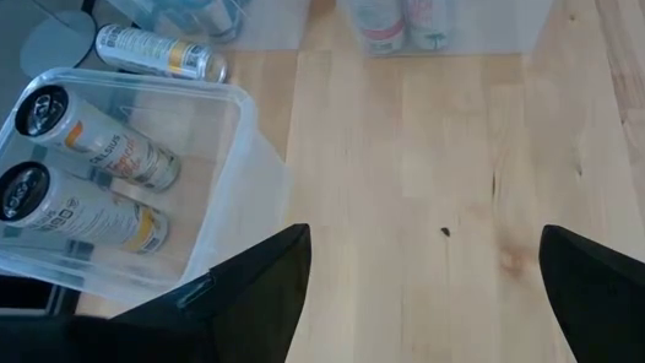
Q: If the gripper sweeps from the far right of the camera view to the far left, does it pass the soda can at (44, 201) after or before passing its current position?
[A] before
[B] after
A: B
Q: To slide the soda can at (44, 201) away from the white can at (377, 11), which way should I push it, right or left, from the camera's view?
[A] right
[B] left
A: B
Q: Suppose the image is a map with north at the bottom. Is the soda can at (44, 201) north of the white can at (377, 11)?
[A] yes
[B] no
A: A
